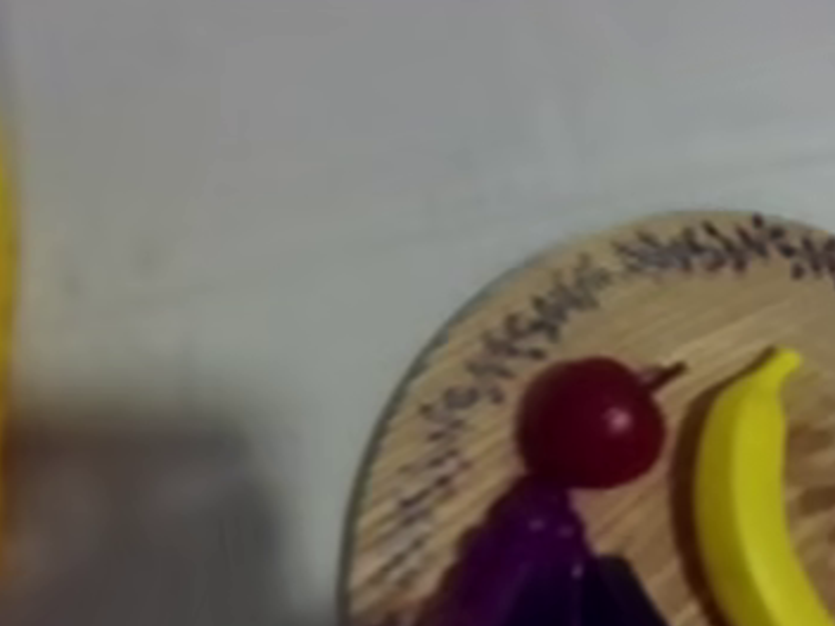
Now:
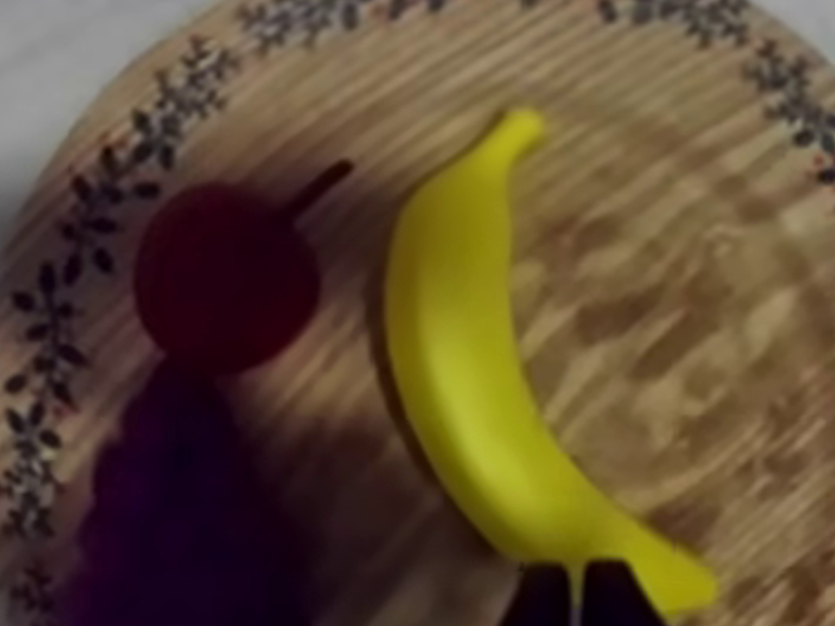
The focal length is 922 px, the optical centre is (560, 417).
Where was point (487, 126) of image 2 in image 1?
[762, 355]
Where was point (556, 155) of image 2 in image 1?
[799, 383]
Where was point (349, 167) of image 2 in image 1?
[683, 366]
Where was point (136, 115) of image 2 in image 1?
[534, 297]
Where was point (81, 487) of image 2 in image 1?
[444, 557]
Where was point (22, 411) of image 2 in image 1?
[409, 492]
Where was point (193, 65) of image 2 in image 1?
[578, 272]
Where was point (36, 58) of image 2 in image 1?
[449, 234]
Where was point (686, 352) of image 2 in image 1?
out of view
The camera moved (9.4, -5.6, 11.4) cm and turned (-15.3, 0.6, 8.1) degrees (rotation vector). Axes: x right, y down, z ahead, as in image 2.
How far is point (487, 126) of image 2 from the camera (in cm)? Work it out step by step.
Same point in image 1: (762, 355)
Lens distortion: too large to triangulate
Estimated depth ≈ 26.1 cm
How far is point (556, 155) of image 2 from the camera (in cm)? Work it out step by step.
Same point in image 1: (799, 383)
Lens distortion: too large to triangulate
Estimated depth ≈ 26.6 cm
